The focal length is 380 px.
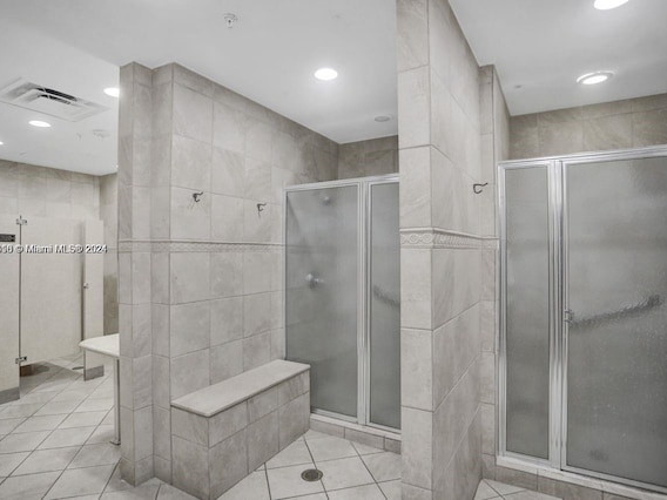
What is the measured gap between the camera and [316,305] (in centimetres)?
297

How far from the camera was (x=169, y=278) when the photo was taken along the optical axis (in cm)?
221

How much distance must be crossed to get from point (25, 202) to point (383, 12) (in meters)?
5.02

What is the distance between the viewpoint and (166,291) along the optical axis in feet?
7.30

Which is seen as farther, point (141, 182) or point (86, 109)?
point (86, 109)

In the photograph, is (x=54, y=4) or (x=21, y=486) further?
(x=21, y=486)

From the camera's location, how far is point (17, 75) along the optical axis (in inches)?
94.9

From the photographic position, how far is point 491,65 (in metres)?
2.26

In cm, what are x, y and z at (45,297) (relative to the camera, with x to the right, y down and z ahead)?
(-302, 50, 399)

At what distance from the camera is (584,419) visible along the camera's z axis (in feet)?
6.96

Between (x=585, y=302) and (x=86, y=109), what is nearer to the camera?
(x=585, y=302)

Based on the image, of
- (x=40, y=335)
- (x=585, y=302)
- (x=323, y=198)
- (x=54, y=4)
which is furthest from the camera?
(x=40, y=335)

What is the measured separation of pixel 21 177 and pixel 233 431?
4.51 m

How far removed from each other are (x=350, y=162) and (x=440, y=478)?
2967 mm

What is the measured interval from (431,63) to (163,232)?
169 centimetres

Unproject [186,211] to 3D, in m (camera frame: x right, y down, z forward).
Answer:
(-0.89, -0.23, 2.28)

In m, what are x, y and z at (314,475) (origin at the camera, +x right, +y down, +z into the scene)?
(-0.12, 1.38, 2.31)

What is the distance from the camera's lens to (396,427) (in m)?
2.62

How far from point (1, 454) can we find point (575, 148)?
15.4 ft

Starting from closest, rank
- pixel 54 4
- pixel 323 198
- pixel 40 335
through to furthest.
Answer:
1. pixel 54 4
2. pixel 323 198
3. pixel 40 335

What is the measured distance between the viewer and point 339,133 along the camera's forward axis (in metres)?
3.58

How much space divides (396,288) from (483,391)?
32.8 inches

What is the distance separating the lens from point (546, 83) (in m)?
2.50
